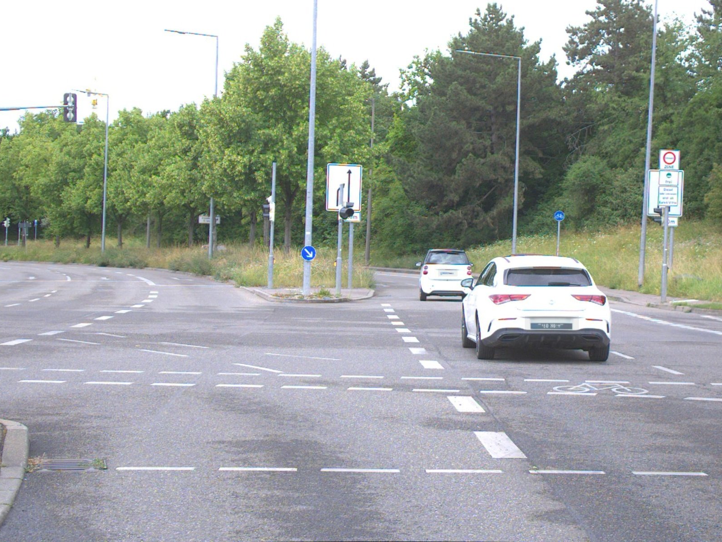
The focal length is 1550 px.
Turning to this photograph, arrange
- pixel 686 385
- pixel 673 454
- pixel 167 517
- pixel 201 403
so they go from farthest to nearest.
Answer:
pixel 686 385
pixel 201 403
pixel 673 454
pixel 167 517

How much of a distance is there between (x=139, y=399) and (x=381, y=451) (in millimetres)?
4134

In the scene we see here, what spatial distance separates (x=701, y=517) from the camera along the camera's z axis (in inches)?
344

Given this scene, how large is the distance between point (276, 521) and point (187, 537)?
58cm

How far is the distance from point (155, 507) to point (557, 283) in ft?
38.9

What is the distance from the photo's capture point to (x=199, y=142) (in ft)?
257

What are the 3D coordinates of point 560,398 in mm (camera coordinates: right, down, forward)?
(2021, 1279, 15634)

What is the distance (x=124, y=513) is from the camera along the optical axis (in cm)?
875

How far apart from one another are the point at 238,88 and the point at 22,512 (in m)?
64.3

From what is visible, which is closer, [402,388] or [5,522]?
[5,522]

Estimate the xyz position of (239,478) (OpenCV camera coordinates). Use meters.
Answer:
(-0.78, 1.33, 9.96)

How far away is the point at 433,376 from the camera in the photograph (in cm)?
1820

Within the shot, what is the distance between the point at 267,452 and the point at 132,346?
1225 cm

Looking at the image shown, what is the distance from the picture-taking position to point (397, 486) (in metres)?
9.82

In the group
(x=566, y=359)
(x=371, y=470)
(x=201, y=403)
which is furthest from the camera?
(x=566, y=359)

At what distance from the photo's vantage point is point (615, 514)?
8.81 meters

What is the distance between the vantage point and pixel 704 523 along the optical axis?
8.59 m

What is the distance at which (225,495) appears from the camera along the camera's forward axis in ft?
30.5

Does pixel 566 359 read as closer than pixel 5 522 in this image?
No

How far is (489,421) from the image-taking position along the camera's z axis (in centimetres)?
1345

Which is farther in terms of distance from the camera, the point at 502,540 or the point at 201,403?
the point at 201,403

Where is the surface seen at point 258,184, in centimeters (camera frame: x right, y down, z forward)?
(-415, -345, 6245)

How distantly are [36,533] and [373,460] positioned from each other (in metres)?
3.38
